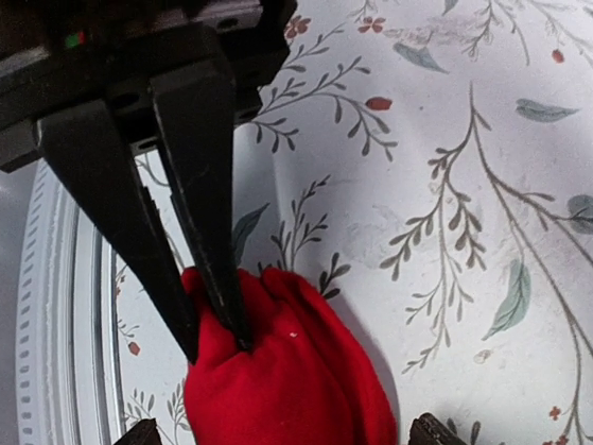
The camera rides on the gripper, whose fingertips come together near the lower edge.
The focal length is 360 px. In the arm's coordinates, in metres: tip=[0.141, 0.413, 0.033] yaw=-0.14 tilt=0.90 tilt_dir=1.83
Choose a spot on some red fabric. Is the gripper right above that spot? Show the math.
Red fabric: pixel (292, 420)
Going straight down, the gripper lands at: (285, 438)
Offset right in the image ≈ 0.007 m
Offset up in the image ≈ 0.006 m
Image right, in the arm's axes = (cos(yaw), sin(yaw)) = (cos(-0.14), sin(-0.14)) = (0.990, -0.140)
Image up, in the arm's axes = (-sin(yaw), cos(yaw)) = (0.140, 0.990)
Move = offset right × image right + offset up × image up = 0.007 × (0.990, -0.140) + 0.006 × (0.140, 0.990) = (0.008, 0.005) m
Target = tip + move = (0.141, 0.413) + (0.008, 0.005) = (0.149, 0.418) m
Distance to move = √(0.008² + 0.005²) = 0.009 m
Lined up (within 0.02 m)? 0.009 < 0.02, so yes
